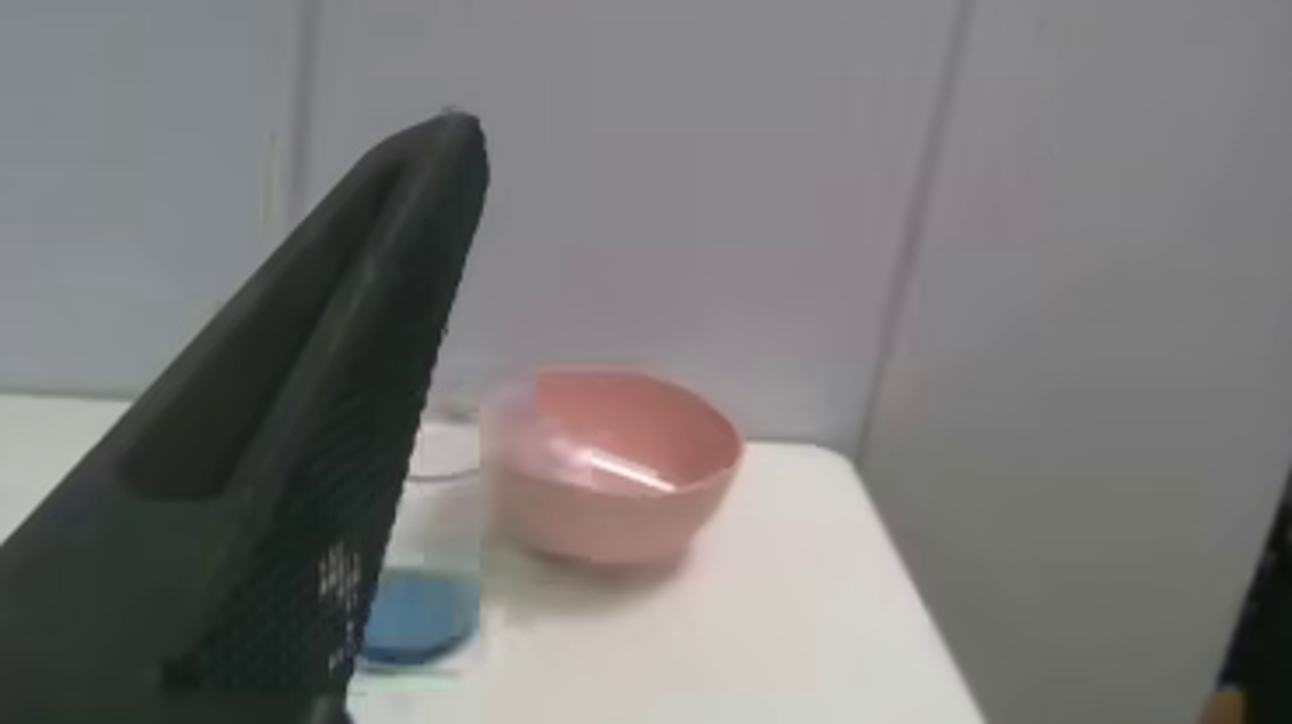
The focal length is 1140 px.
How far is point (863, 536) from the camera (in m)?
0.73
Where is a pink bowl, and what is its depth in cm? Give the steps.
Pixel: (610, 449)
Opposite edges: (491, 466), (737, 466)
Apparent size = 737 − 491 = 246 px
Actual size ≈ 14.5 cm
Distance = focal length × actual size ÷ apparent size = 1140 × 14.5 ÷ 246 = 67.2 cm
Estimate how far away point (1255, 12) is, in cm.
80.3
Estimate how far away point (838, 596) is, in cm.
66.7
